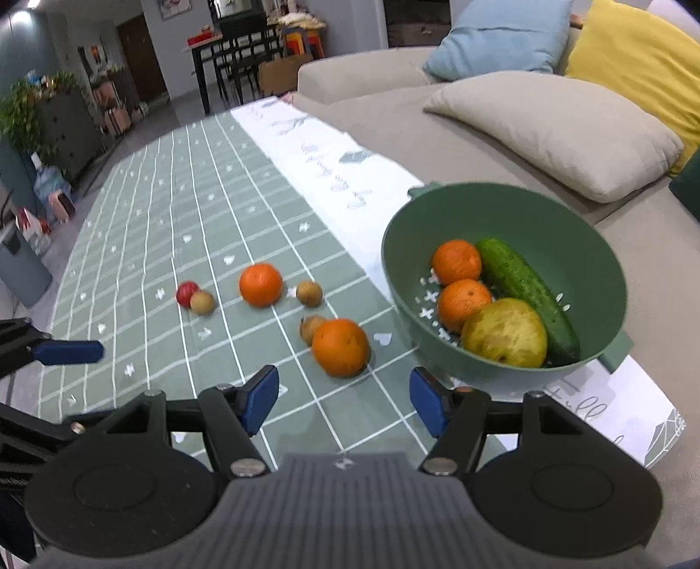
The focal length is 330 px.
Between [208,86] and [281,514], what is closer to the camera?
[281,514]

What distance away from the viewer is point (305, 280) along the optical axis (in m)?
0.33

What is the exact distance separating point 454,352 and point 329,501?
14.1cm

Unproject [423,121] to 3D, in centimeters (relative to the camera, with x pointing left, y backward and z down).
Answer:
(-15.1, -56.9, -34.3)

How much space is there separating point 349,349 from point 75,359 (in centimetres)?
20.4

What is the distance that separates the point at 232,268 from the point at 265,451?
215 mm

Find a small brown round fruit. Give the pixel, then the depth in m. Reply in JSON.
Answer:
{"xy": [309, 328], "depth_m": 0.263}

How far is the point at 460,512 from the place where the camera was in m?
0.04

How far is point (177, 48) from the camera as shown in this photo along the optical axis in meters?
3.14

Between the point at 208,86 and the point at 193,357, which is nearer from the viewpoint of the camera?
the point at 193,357

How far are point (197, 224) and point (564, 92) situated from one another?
672 millimetres

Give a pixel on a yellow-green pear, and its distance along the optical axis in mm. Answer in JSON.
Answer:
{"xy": [503, 333], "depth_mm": 186}

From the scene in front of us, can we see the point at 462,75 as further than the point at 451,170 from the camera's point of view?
Yes

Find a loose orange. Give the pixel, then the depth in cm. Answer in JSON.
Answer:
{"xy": [341, 348], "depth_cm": 23.5}

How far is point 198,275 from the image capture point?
0.36m

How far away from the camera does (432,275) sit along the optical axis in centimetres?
30.3

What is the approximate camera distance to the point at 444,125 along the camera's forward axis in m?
0.54

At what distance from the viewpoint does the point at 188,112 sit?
298.6 centimetres

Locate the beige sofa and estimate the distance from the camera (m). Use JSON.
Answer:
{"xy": [438, 145], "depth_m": 0.496}

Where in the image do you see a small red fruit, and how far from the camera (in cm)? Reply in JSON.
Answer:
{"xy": [186, 292], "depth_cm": 31.7}

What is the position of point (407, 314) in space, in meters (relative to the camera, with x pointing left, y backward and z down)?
(-0.035, -0.189, 0.010)

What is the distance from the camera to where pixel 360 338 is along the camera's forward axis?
243 mm

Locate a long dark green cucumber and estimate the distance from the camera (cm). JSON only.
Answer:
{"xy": [525, 285], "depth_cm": 23.4}
